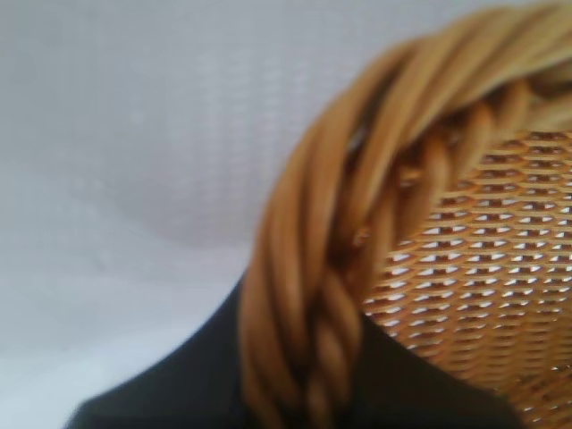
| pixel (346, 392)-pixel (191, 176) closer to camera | Pixel (346, 392). |
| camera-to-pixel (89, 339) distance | 8.2 inches. |
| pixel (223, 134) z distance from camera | 7.5 inches. |
